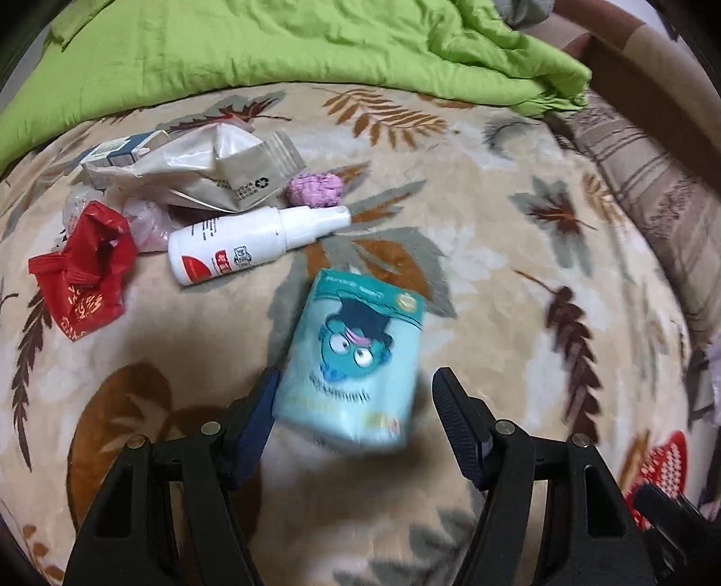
Can you tell if point column 362, row 124 is closer to the camera than point column 219, row 192?
(A) Yes
(B) No
=> (B) No
Tell which is farther away: point column 574, row 194 or point column 390, row 413.
(A) point column 390, row 413
(B) point column 574, row 194
=> (B) point column 574, row 194
Please tell me the depth of point column 513, row 156 as seen from the camera.
(A) 24 in
(B) 114 in
(C) 11 in
(D) 52 in
=> (C) 11 in
Guess how far point column 221, row 280 is from the lens.
(A) 5 in
(B) 10 in
=> (A) 5 in
How distant is point column 362, row 124 from point column 383, row 231?
(A) 5 in
(B) 2 in
(C) 10 in
(D) 3 in
=> (A) 5 in
